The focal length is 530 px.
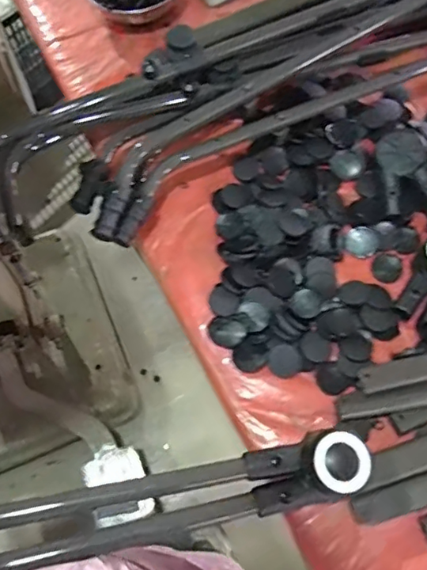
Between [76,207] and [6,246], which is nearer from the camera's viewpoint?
[76,207]

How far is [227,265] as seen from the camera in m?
0.599

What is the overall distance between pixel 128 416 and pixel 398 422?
36.16 inches

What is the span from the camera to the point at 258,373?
1.863ft

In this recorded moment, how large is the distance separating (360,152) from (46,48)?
0.475 metres

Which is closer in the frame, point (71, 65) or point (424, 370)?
point (424, 370)

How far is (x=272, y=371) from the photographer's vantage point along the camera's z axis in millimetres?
568

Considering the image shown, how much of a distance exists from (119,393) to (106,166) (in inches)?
32.28

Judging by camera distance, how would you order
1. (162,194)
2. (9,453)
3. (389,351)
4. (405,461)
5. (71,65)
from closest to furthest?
(405,461), (389,351), (162,194), (71,65), (9,453)

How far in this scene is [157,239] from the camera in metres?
0.631

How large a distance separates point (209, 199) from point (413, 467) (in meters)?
0.365

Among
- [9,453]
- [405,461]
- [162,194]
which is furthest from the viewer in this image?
[9,453]

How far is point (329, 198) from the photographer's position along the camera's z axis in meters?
0.621

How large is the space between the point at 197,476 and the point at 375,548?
0.188 metres

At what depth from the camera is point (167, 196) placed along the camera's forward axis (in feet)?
2.157

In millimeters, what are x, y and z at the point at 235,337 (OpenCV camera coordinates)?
(23, 55, 574)

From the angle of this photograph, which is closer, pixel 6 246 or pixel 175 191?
pixel 175 191

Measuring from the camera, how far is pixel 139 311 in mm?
1459

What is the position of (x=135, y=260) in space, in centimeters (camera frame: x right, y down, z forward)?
(-22.1, -7.0, 149.8)

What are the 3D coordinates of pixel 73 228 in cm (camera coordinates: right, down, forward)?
(-40.9, -16.7, 153.7)

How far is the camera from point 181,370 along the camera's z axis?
1414mm

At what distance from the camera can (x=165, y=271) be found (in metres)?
0.615

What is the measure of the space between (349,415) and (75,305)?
3.179 feet
